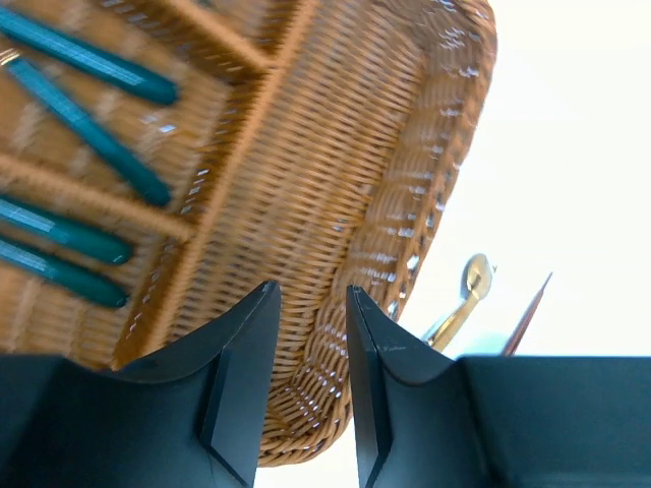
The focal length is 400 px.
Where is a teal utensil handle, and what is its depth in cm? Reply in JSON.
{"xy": [92, 60], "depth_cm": 17.7}
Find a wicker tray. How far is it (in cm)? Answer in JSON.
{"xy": [308, 151], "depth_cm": 25.1}
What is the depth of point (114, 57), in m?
0.18
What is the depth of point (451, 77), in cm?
25.2
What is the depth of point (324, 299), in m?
0.27
